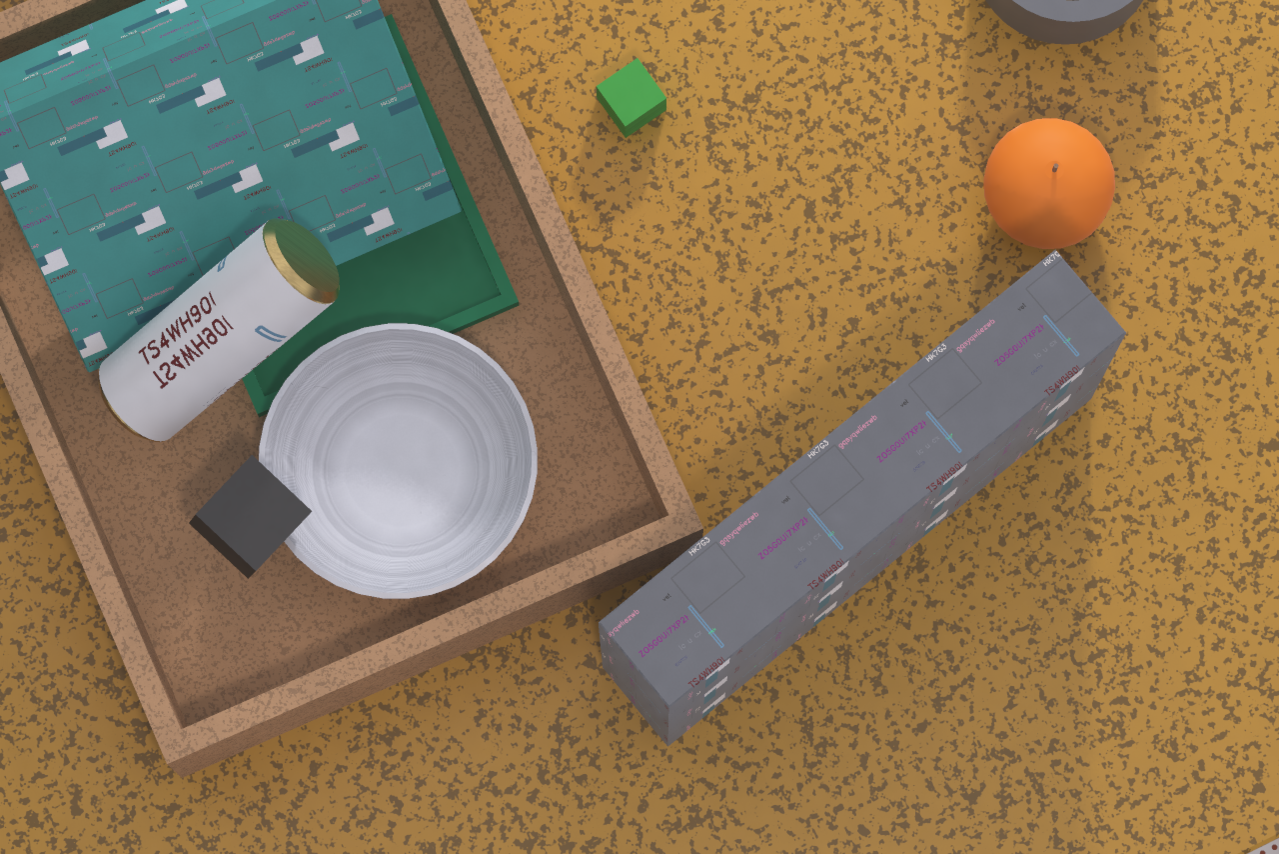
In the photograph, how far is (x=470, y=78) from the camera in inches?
95.62

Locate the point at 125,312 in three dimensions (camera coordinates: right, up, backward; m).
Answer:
(-0.268, 0.060, -2.396)

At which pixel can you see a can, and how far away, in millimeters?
[219, 330], 2341 millimeters

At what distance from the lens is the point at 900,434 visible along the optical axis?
88.94 inches

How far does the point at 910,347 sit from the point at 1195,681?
0.765ft

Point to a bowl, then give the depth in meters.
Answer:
(402, 459), 2.441 meters

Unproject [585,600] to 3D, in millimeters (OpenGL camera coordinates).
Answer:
(-29, -92, -2434)

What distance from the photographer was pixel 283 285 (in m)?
2.32

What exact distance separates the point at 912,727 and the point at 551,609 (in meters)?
0.20

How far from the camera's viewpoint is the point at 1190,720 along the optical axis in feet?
7.95

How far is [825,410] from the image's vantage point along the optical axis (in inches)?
96.54

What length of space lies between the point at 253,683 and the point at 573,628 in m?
0.17

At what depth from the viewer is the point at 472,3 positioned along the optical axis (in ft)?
8.17

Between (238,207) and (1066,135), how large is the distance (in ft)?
1.43

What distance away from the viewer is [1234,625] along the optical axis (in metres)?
2.43

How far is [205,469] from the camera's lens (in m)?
2.44
